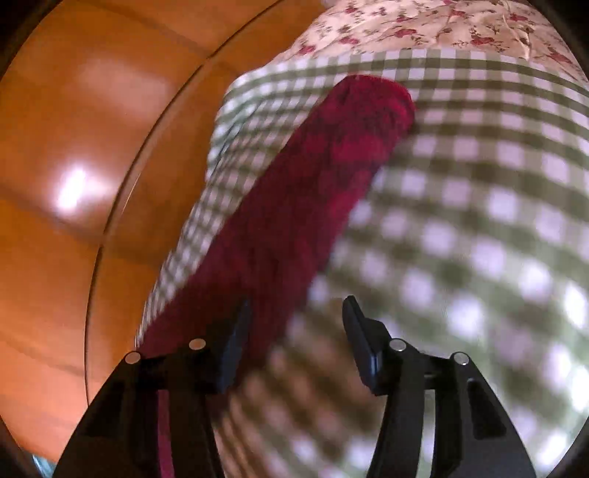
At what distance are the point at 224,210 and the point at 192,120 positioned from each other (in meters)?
0.235

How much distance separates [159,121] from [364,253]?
40.8 cm

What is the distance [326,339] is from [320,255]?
0.053 metres

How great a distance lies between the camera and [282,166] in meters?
0.185

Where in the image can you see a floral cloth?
(423, 26)

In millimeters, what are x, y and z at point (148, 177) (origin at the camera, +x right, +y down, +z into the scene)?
(-265, -128, 332)

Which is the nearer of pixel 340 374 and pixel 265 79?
pixel 340 374

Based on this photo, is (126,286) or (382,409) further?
(126,286)

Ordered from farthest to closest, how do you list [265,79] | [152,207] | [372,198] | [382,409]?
[152,207]
[265,79]
[372,198]
[382,409]

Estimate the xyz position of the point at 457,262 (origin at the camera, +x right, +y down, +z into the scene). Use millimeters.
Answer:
(74, 7, 83)

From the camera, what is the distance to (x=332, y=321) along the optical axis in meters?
0.124

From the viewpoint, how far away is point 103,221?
303 mm

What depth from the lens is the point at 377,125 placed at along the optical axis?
13.3 centimetres

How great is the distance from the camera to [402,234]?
0.353 feet

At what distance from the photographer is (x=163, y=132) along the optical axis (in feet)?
1.042

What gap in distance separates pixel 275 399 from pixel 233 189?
8.62 inches

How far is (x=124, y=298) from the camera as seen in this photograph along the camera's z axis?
1.203ft

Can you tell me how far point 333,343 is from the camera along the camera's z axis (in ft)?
0.388
